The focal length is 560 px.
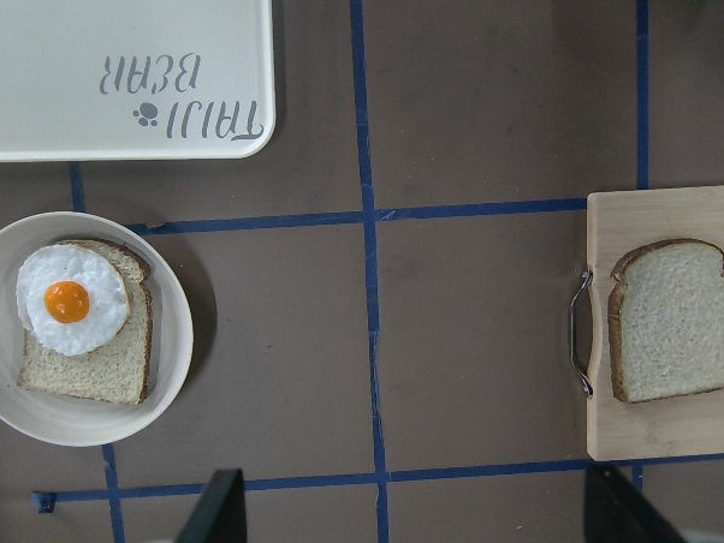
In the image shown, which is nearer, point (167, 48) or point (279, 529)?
point (167, 48)

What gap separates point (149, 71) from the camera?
463mm

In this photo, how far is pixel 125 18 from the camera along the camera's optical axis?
18.02 inches

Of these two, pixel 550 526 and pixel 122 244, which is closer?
pixel 122 244

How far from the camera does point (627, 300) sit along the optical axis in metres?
0.47

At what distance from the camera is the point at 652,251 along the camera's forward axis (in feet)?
1.51

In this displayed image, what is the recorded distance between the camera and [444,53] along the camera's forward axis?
0.47 meters

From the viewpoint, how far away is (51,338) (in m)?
0.47

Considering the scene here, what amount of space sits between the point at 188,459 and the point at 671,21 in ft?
1.85

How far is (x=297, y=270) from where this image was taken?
0.49m

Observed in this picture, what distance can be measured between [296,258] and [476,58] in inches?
8.91

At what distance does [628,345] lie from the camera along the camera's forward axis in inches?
18.52

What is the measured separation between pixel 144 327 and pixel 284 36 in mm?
269

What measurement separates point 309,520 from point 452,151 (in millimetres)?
357

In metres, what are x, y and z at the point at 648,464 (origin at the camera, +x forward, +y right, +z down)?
(0.510, 0.265, 0.178)

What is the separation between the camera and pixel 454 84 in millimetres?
468

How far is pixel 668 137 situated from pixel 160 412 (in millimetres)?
491

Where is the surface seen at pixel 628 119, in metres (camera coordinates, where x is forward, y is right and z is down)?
(0.473, 0.226, -0.129)

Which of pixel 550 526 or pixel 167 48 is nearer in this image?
pixel 167 48

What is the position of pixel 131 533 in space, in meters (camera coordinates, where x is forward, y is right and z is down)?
(0.515, -0.213, 0.243)

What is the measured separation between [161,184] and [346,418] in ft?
0.85
